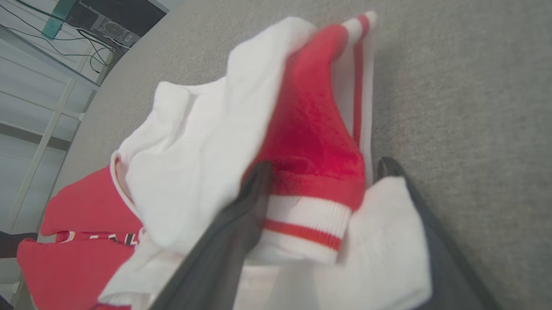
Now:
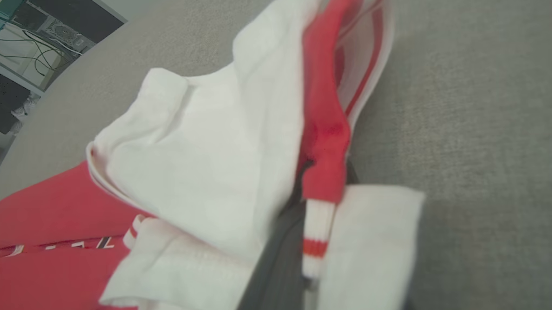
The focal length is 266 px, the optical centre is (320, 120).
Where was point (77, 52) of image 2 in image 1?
[127, 47]
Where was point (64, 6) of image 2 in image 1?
[113, 4]
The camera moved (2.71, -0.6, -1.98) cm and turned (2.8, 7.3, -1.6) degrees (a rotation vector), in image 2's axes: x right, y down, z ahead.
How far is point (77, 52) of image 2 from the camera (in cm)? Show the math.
Match in image 1: (127, 47)
Lens distortion: too large to triangulate
Depth by eye ≈ 98.5 cm
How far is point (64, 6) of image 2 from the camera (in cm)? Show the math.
Match in image 1: (113, 4)
Lens distortion: too large to triangulate
Depth by eye ≈ 92.5 cm
